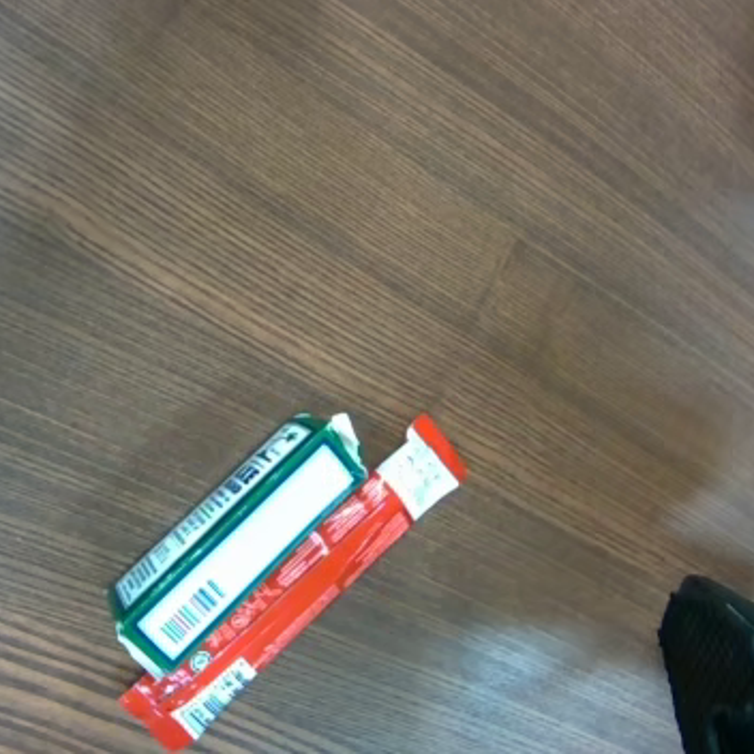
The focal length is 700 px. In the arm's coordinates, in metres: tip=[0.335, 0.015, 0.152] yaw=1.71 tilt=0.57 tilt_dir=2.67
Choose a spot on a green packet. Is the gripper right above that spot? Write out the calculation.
Green packet: at (204, 568)
Where the gripper would land: (161, 464)
Offset right in the image ≈ 0.009 m
Offset up in the image ≈ -0.030 m
Image right, in the arm's axes = (cos(yaw), sin(yaw)) = (cos(1.71), sin(1.71)) = (-0.139, 0.990)
Image up, in the arm's axes = (-sin(yaw), cos(yaw)) = (-0.990, -0.139)
Move = offset right · image right + offset up · image up = 0.009 · (-0.139, 0.990) + (-0.030) · (-0.990, -0.139) = (0.028, 0.013) m
Goal = tip + move = (0.335, 0.015) + (0.028, 0.013) = (0.363, 0.028) m
Length of the move = √(0.028² + 0.013²) = 0.031 m
Lined up (within 0.02 m)? 0.031 ≥ 0.02, so no
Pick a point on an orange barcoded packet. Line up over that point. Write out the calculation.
Orange barcoded packet: at (176, 703)
Where the gripper would land: (161, 464)
Offset right in the image ≈ 0.004 m
Offset up in the image ≈ -0.085 m
Image right, in the arm's axes = (cos(yaw), sin(yaw)) = (cos(1.71), sin(1.71)) = (-0.139, 0.990)
Image up, in the arm's axes = (-sin(yaw), cos(yaw)) = (-0.990, -0.139)
Move = offset right · image right + offset up · image up = 0.004 · (-0.139, 0.990) + (-0.085) · (-0.990, -0.139) = (0.084, 0.016) m
Goal = tip + move = (0.335, 0.015) + (0.084, 0.016) = (0.419, 0.031) m
Length of the move = √(0.084² + 0.016²) = 0.086 m
Lined up before moving (within 0.02 m)? 0.086 ≥ 0.02, so no
